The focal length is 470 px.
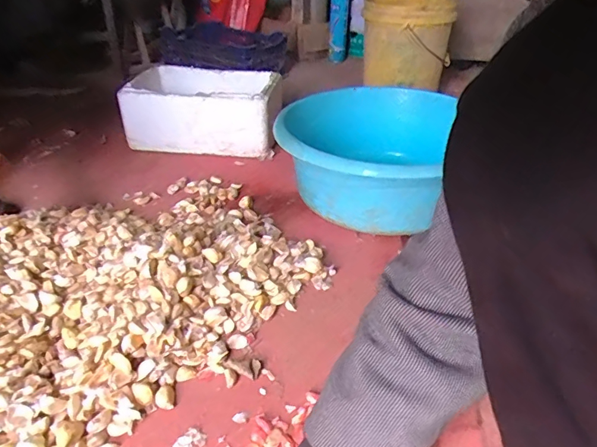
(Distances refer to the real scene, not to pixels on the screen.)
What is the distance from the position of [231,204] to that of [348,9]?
4.073 ft

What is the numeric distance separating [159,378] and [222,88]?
0.832 metres

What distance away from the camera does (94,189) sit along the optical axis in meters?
1.046

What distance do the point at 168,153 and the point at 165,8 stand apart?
891 mm

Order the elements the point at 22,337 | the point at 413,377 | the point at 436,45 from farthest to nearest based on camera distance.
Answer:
the point at 436,45 > the point at 22,337 > the point at 413,377

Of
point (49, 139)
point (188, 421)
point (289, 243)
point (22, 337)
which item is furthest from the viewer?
point (49, 139)

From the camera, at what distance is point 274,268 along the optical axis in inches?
27.08

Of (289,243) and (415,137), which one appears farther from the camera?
(415,137)

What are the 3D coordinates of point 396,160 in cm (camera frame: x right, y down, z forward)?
(20.4, -13.2, 97.1)

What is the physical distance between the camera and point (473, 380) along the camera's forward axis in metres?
0.335

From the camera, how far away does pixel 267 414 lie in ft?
1.688

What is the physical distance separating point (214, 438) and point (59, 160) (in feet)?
2.705

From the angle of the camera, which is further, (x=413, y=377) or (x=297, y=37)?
(x=297, y=37)

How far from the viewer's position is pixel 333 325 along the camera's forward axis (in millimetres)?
625

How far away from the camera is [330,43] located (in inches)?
70.65

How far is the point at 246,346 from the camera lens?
1.934ft

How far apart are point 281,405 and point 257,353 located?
0.080 meters

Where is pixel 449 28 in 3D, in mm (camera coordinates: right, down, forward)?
(426, -552, 1321)

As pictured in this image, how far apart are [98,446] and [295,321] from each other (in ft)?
0.891

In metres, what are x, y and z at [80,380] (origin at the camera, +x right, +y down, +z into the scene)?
(-0.240, 0.173, 0.515)

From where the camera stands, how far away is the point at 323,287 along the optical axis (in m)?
0.685

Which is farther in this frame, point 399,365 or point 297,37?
point 297,37

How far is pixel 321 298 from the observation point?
26.37 inches
